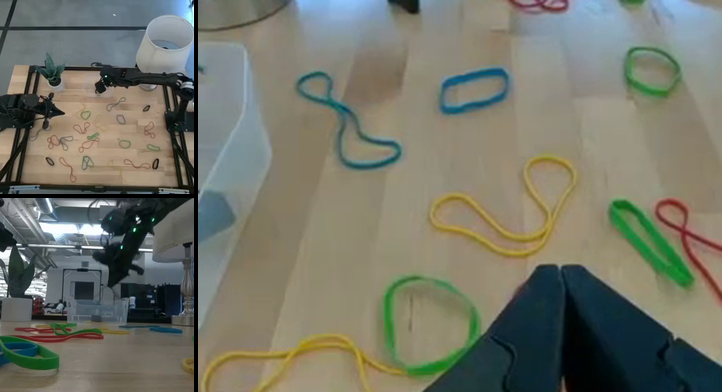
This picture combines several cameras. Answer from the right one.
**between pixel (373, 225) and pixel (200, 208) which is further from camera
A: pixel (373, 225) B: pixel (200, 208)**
A

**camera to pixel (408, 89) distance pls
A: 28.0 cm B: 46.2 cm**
B

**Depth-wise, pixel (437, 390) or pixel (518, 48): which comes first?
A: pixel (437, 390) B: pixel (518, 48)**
A

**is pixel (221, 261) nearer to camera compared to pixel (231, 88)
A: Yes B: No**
A

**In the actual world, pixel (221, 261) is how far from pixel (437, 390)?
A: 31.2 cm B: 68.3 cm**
A

